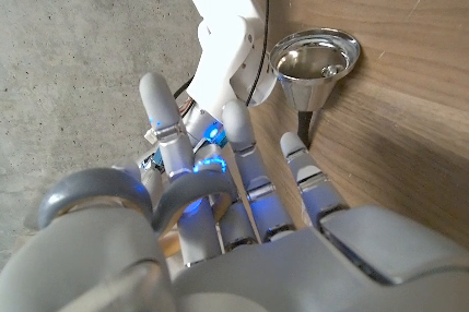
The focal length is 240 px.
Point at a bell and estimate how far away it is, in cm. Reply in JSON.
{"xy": [312, 56], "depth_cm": 24.0}
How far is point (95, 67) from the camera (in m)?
0.79
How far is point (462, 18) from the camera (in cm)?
13.8
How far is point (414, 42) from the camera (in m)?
0.17
